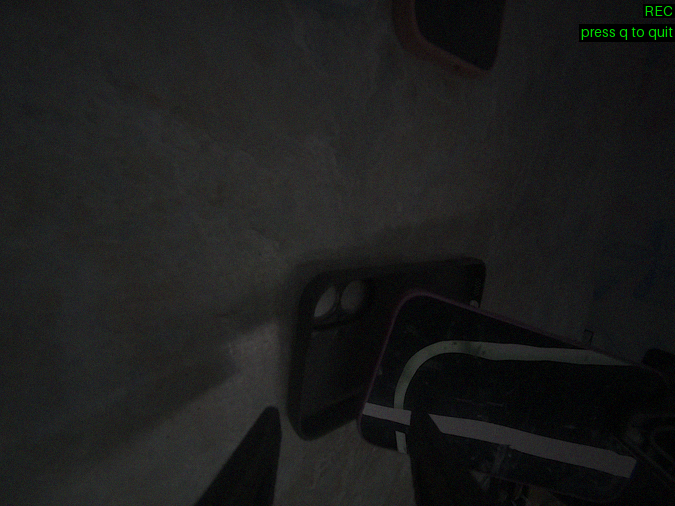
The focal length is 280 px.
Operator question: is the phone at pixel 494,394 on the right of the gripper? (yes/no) yes
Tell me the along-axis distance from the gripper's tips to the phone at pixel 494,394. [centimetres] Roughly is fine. Around 3 cm to go.
